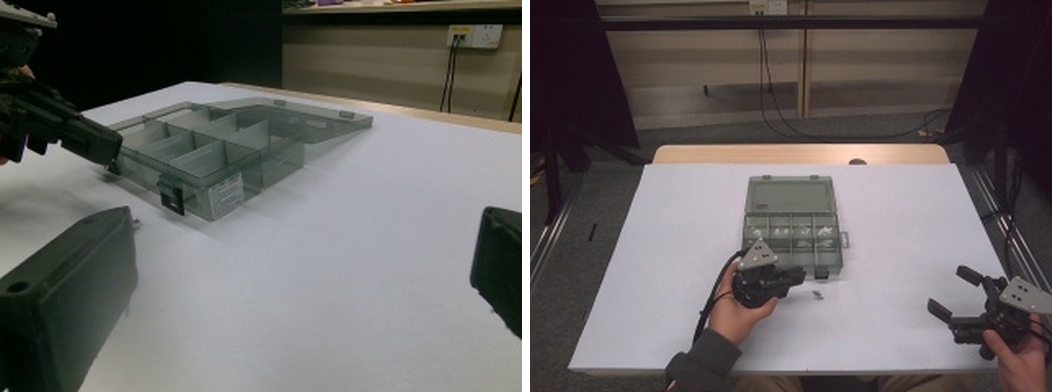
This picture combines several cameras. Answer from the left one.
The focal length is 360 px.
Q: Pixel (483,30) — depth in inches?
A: 47.9
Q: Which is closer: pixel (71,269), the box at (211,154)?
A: pixel (71,269)
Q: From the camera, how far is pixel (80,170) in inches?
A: 15.5
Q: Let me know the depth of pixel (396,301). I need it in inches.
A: 7.7
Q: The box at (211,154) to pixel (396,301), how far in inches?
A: 7.8
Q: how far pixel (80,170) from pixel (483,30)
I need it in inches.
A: 55.0
